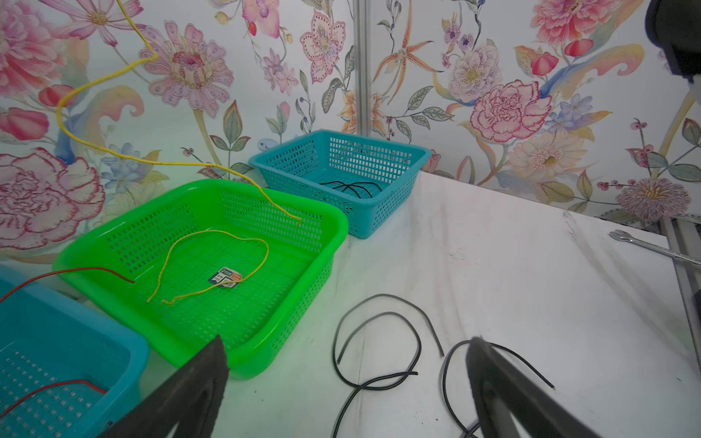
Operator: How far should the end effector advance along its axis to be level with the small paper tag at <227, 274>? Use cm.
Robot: 26.5 cm
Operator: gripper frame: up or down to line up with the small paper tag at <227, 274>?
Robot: down
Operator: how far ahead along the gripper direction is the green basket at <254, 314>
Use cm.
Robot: 19.2 cm
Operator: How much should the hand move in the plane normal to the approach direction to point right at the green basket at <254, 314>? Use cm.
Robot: left 13.3 cm / down 19.2 cm
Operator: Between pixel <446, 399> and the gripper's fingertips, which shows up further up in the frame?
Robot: the gripper's fingertips
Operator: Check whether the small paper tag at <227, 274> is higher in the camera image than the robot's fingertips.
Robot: yes
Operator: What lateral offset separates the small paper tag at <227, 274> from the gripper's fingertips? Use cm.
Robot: left 20.2 cm
